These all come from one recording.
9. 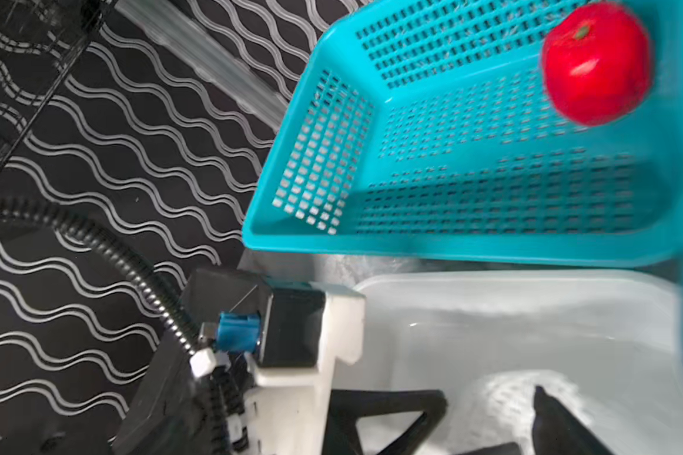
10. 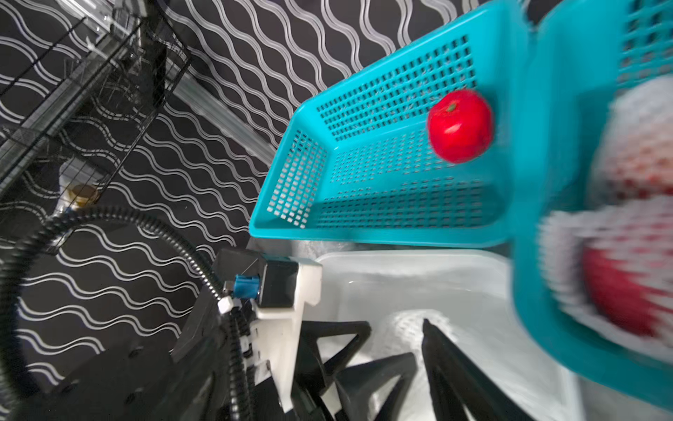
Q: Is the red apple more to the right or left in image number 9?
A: right
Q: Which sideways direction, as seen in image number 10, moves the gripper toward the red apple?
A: right
